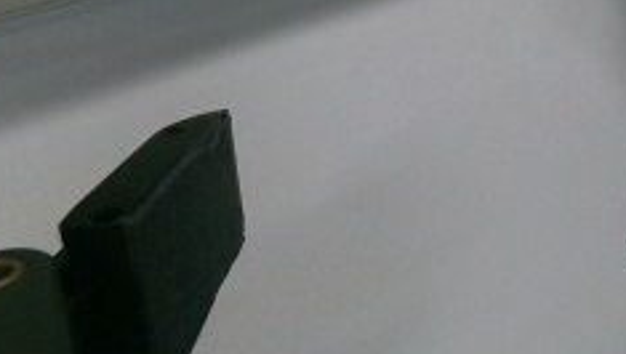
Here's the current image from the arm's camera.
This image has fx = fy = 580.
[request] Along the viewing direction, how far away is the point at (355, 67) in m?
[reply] 0.238 m.
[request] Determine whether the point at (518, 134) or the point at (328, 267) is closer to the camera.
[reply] The point at (328, 267).
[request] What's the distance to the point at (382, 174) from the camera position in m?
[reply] 0.213 m.
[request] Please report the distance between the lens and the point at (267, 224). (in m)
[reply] 0.197 m.
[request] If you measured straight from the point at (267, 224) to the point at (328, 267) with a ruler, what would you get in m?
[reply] 0.025 m.
